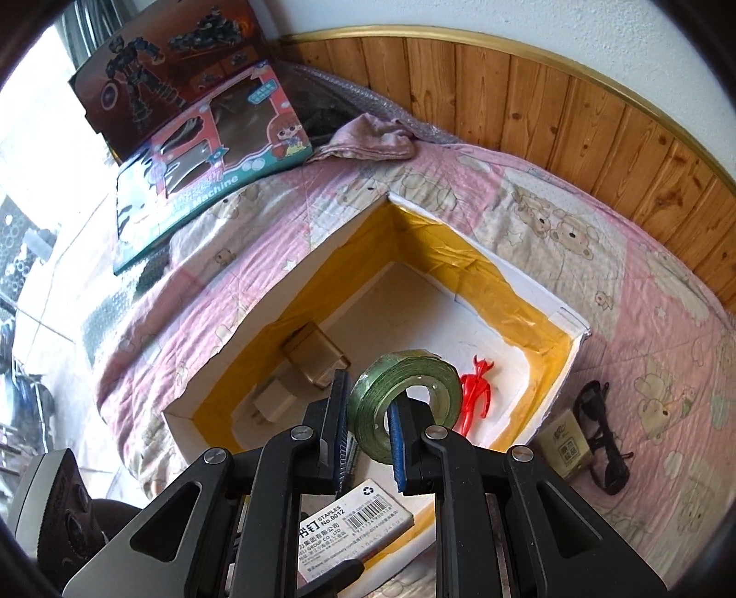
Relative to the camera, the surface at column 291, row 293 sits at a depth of 25 centimeters.
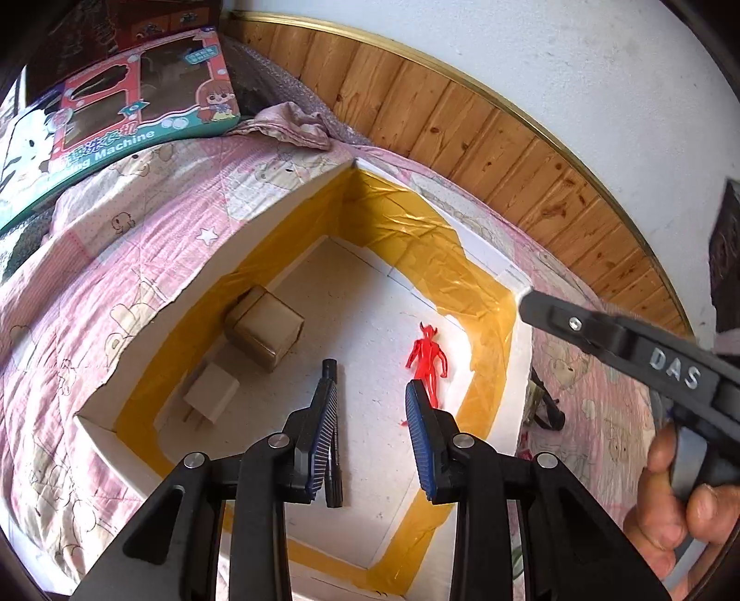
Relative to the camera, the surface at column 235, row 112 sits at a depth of 31 centimeters.
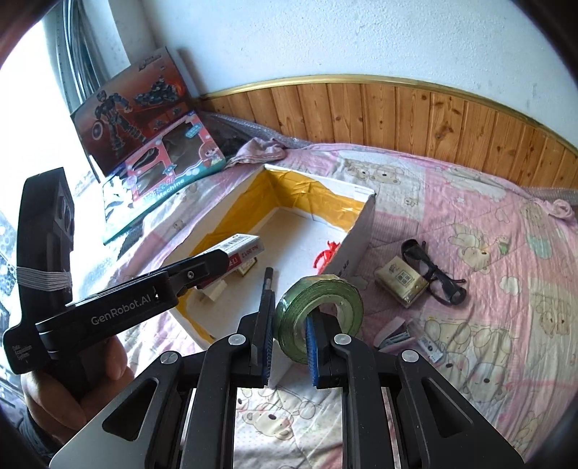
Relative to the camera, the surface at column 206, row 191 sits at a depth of 59 centimeters.
